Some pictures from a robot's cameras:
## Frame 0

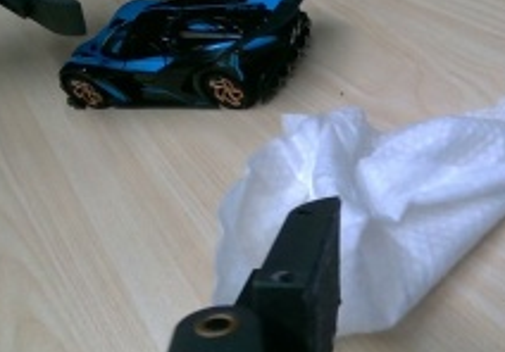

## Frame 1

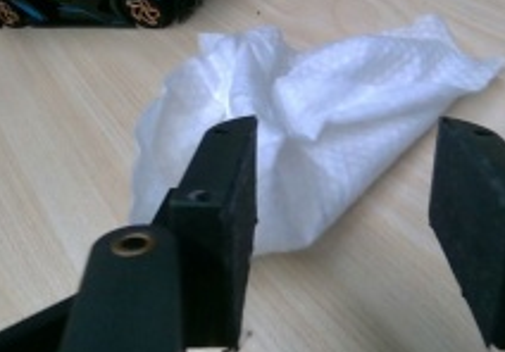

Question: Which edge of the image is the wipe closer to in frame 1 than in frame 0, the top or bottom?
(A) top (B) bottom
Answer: A

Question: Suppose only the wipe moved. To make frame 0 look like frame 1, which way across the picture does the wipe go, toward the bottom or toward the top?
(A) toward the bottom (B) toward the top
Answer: B

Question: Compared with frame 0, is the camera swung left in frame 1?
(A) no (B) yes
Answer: A

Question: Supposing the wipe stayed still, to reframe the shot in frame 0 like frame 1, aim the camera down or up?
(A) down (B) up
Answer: A

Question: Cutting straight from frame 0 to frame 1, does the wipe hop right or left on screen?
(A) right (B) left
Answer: B

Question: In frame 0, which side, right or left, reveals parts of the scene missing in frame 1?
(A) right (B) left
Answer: B

